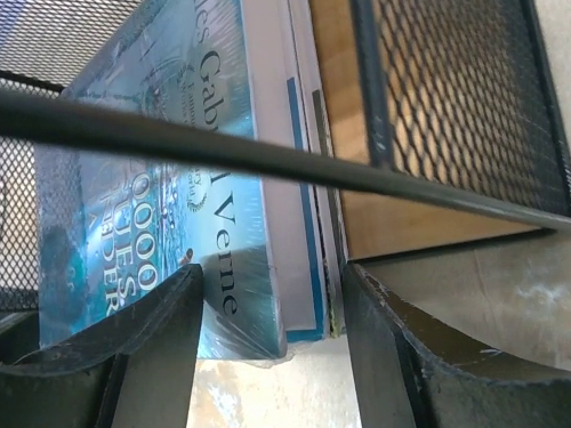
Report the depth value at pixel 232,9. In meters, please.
Approximately 0.14 m.

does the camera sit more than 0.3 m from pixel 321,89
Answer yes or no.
no

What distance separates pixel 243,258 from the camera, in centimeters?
Pixel 243,258 sits about 13 cm away.

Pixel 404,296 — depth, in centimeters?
That's 15 cm.

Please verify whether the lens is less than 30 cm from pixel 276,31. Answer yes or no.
yes

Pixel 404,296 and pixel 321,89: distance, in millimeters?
~77 mm

